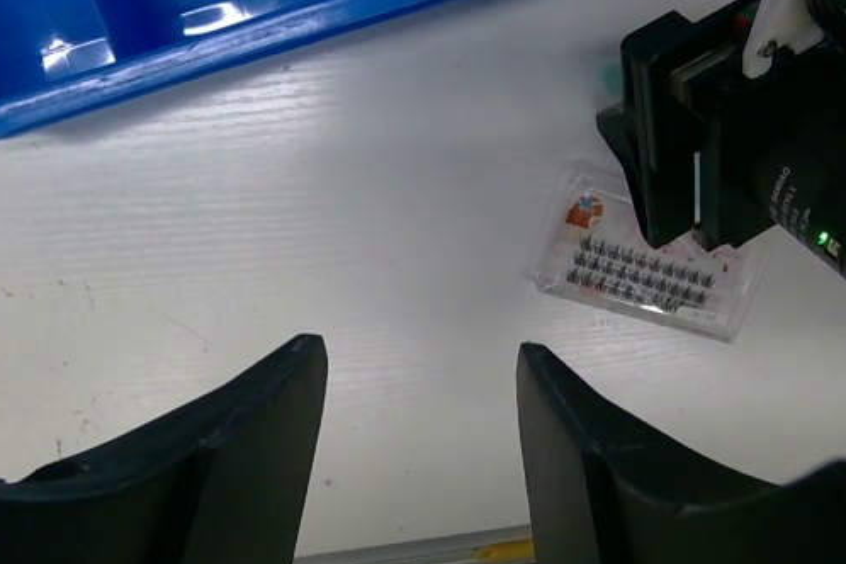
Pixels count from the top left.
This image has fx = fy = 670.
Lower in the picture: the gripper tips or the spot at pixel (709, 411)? The spot at pixel (709, 411).
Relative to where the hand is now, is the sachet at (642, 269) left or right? Right.
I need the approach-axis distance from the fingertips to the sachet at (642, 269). About 147 millimetres.
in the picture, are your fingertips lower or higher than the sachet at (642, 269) Lower.
